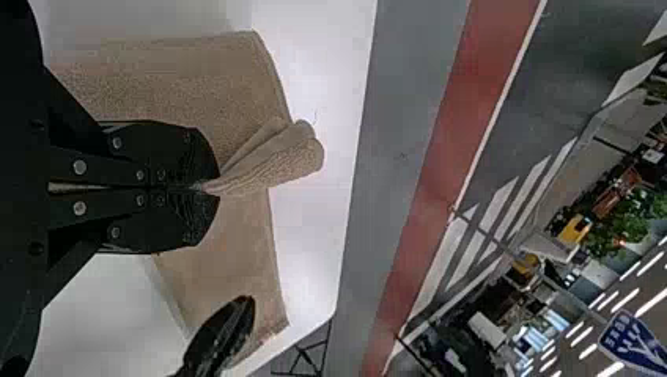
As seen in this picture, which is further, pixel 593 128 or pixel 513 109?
pixel 593 128

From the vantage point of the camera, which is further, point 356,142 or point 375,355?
point 375,355

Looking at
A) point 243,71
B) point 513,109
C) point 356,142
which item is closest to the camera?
point 243,71

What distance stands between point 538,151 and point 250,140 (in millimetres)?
5055

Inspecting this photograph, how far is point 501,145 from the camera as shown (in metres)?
3.511

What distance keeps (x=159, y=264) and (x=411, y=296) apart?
446.7cm

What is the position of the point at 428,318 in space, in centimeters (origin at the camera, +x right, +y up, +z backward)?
(168.6, -232.9, -602.8)

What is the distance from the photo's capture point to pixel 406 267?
147.12 inches

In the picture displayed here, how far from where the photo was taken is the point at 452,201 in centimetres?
352.2

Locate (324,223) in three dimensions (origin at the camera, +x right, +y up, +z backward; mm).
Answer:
(-16, -67, -626)

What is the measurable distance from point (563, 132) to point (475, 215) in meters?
1.922

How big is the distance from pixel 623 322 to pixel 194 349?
3329mm

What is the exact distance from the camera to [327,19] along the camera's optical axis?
386 millimetres

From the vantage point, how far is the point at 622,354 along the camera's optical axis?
7.937 ft

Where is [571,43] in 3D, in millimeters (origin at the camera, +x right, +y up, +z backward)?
(2244, 1361, -3177)

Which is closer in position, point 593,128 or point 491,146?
point 491,146

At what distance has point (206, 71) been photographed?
1.062ft

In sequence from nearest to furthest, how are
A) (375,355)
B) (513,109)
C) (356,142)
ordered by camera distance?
(356,142) → (513,109) → (375,355)

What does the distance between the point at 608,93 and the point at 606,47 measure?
5.378 feet

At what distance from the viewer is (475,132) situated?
2.968 m

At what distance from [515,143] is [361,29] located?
3899 millimetres

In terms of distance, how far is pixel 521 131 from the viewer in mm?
3653

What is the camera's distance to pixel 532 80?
3.106m
